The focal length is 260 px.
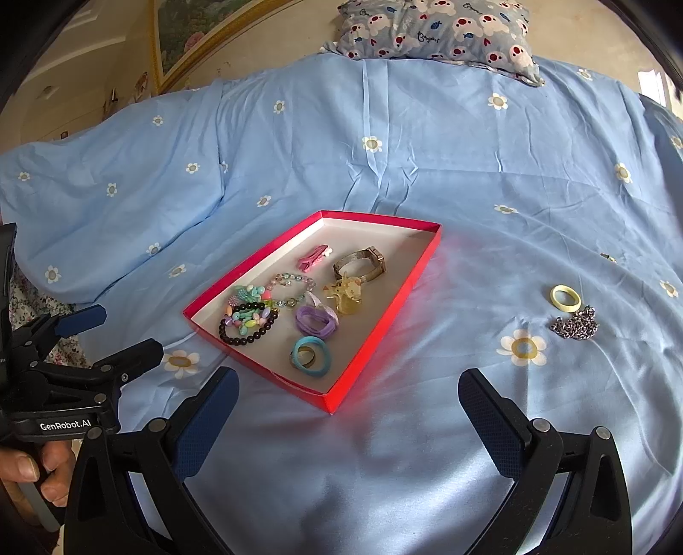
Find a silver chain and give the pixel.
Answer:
[576,325]

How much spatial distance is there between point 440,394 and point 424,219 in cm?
29.9

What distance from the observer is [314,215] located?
1.406ft

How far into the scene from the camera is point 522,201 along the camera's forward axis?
385mm

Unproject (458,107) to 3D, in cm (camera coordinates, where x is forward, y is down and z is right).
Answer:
(44.5, -42.0, 25.3)

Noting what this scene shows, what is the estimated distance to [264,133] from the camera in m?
0.653

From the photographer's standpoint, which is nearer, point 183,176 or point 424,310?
point 424,310

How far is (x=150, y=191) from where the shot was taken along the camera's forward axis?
0.608 meters

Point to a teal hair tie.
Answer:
(311, 355)

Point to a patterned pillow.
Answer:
(439,30)

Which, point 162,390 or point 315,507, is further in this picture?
point 162,390

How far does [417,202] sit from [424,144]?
0.172m

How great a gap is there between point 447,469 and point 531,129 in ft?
2.043

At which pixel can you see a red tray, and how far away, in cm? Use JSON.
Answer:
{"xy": [384, 324], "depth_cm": 21.9}

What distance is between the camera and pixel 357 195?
0.548m

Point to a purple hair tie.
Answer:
(316,320)

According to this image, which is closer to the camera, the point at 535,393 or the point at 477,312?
the point at 535,393

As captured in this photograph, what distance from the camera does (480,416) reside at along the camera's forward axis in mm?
80

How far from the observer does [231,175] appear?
758 millimetres

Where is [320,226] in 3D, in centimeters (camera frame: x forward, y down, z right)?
(44.2, -11.6, -4.5)

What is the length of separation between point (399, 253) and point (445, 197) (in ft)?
0.699

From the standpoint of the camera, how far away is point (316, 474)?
12.7 cm

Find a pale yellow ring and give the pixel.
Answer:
[564,296]
